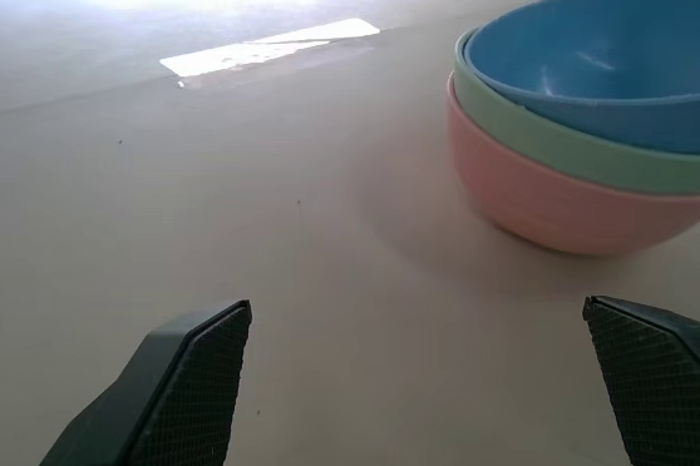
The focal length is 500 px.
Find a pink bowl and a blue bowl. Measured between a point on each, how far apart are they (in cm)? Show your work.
Pink bowl: at (567, 213), depth ≈ 19.2 cm
Blue bowl: at (622, 80), depth ≈ 24.7 cm
Difference in the image plane ≈ 8.9 cm
Depth difference = 24.7 − 19.2 = 5.5 cm
Distance = √(difference in the image plane² + depth difference²) = √(8.9² + 5.5²) = 10.5 cm
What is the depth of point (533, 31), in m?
0.24
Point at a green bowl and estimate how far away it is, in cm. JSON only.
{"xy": [581, 155], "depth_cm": 17.4}
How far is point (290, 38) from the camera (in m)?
0.38
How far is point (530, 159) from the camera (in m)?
0.19
